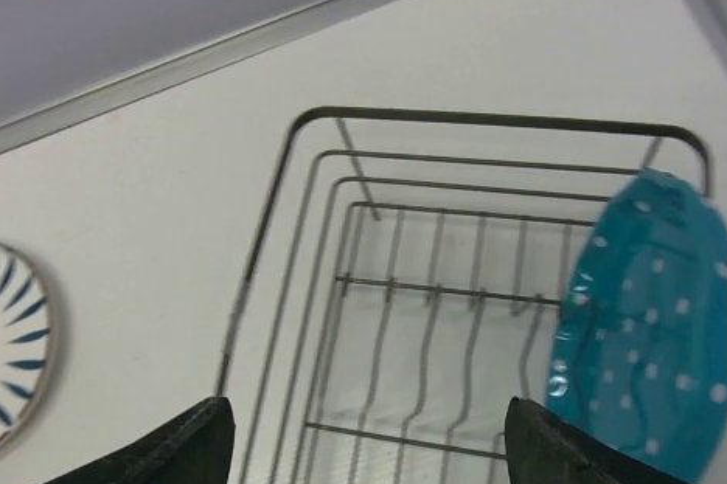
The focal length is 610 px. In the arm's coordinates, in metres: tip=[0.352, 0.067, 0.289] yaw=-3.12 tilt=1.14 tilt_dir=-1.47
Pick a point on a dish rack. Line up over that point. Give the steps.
Dish rack: pixel (421, 235)
Spot straight below the gripper: (452, 467)
Offset right in the picture ≈ -0.015 m
Offset up in the picture ≈ 0.175 m
Picture right, in the arm's axes = (cos(yaw), sin(yaw)) = (cos(-3.12), sin(-3.12)) = (-1.000, -0.022)
Picture up, in the arm's axes = (-sin(yaw), cos(yaw)) = (0.022, -1.000)
Move = offset right × picture right + offset up × picture up = -0.015 × (-1.000, -0.022) + 0.175 × (0.022, -1.000) = (0.019, -0.175) m
Target = tip + move = (0.352, 0.067) + (0.019, -0.175) = (0.371, -0.108) m
Length of the move = √(0.019² + (-0.175)²) = 0.176 m
Lined up already (within 0.02 m)? 0.176 ≥ 0.02, so no
